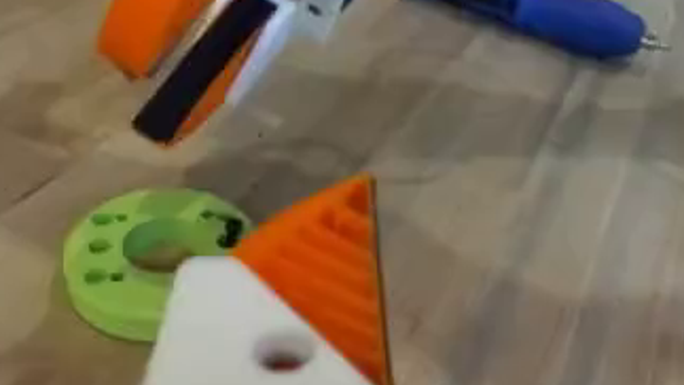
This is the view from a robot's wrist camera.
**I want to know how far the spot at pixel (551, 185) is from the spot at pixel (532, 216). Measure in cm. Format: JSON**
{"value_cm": 3.8}

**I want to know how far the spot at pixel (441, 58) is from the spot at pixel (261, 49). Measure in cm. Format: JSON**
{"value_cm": 25.6}

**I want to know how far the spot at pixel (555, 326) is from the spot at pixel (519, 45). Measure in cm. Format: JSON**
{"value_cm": 31.1}

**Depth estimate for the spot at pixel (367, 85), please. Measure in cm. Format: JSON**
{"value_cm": 54.7}

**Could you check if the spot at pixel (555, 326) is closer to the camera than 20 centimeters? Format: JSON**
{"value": false}

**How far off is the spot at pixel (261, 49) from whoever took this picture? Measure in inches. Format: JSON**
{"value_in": 14.5}

